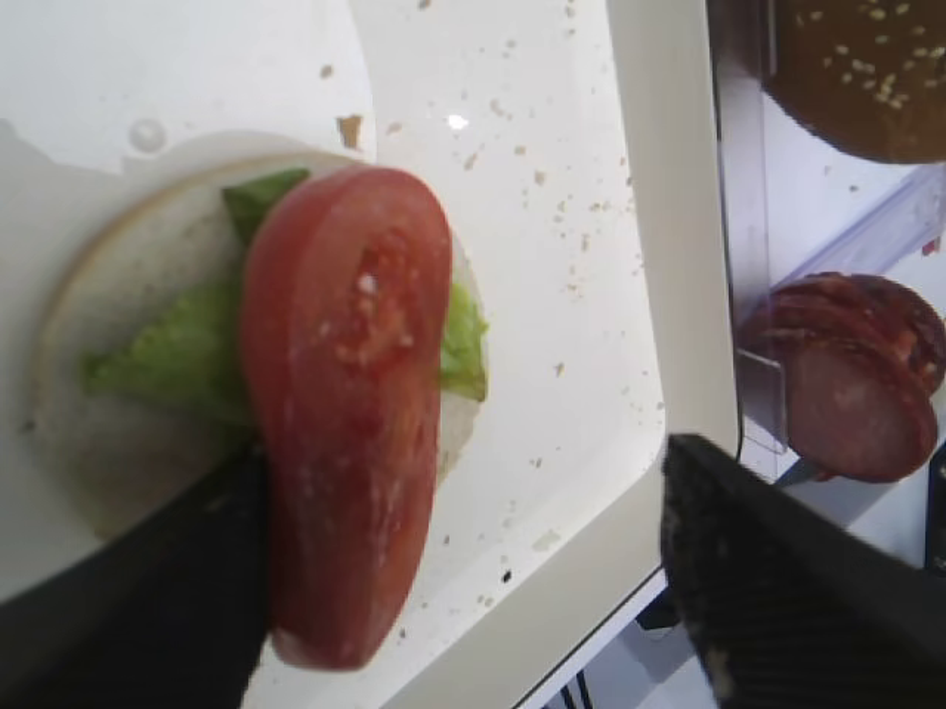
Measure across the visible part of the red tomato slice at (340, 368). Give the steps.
True size ~ 8.0 cm
Edges: (318, 666), (355, 168)
Apparent size = sqrt((355 - 318)**2 + (666 - 168)**2) = 499 px
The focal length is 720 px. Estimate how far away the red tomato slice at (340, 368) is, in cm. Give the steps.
Depth = focal length * true size / apparent size = 720 * 8.0 / 499 = 11.5 cm
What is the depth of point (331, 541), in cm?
11.2
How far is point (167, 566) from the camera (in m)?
0.08
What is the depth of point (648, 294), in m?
0.23
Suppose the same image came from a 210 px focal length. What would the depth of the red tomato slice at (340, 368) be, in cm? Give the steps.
Depth = focal length * true size / apparent size = 210 * 8.0 / 499 = 3.4 cm
